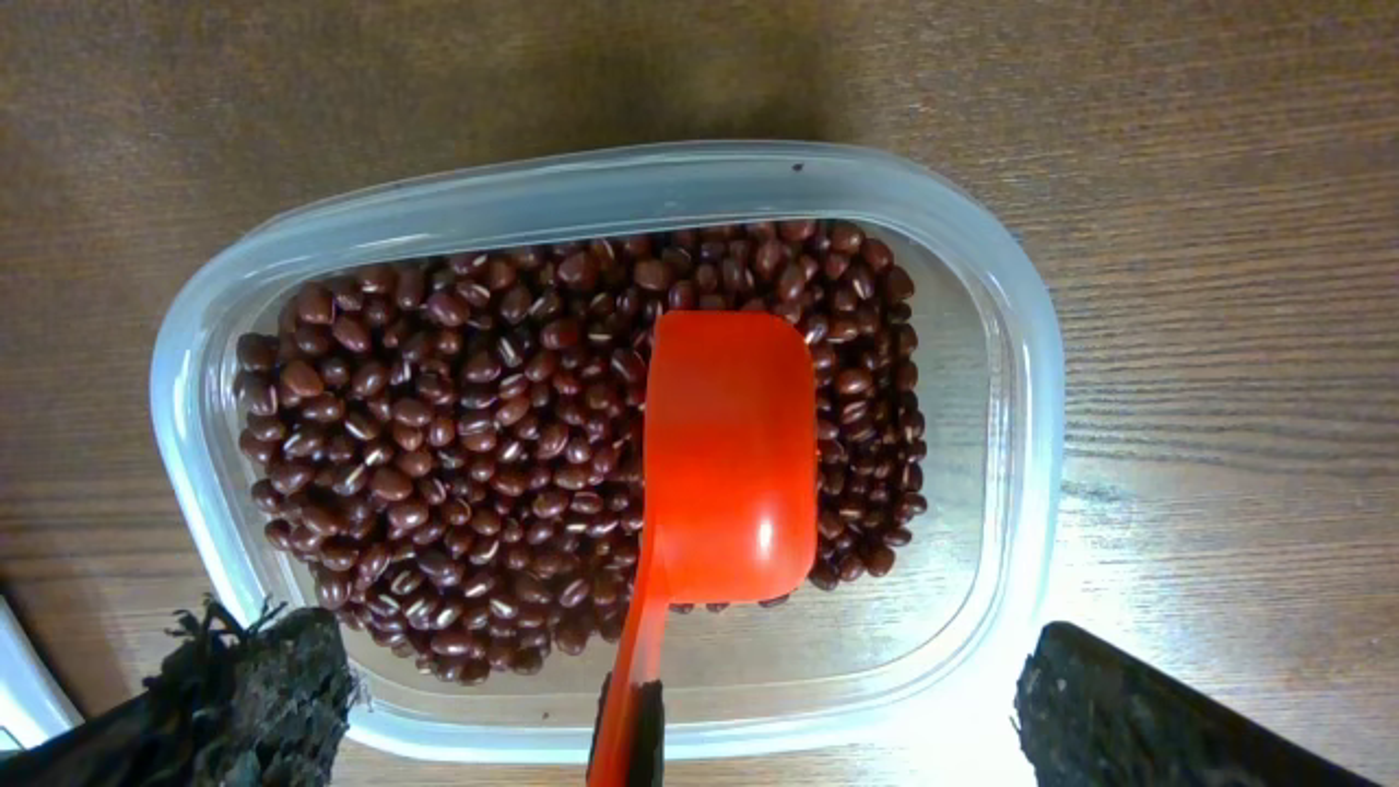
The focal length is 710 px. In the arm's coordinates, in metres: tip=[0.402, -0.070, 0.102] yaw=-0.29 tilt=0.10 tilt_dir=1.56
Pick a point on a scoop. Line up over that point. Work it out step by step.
Scoop: pixel (731, 383)
Where the gripper would land: (698, 531)
Gap right in the picture ≈ 0.005 m
Gap up in the picture ≈ 0.025 m
Picture right, in the arm's axes = (cos(yaw), sin(yaw)) = (cos(-0.29), sin(-0.29)) = (0.958, -0.286)
Picture up, in the arm's axes = (-sin(yaw), cos(yaw)) = (0.286, 0.958)
Move = gap right × picture right + gap up × picture up = 0.005 × (0.958, -0.286) + 0.025 × (0.286, 0.958) = (0.012, 0.023) m
New position = tip + move = (0.402, -0.070) + (0.012, 0.023) = (0.414, -0.047) m
Length of the move = √(0.012² + 0.023²) = 0.026 m
Lined up before the move (within 0.02 m)? 0.026 ≥ 0.02, so no
